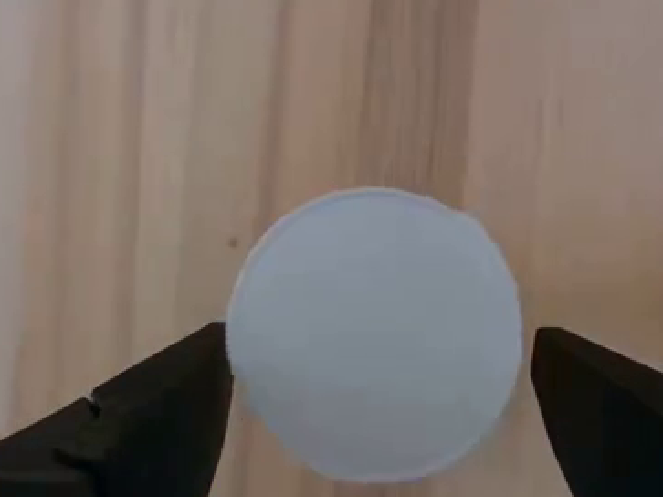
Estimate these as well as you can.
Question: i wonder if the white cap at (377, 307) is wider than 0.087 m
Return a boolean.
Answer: False

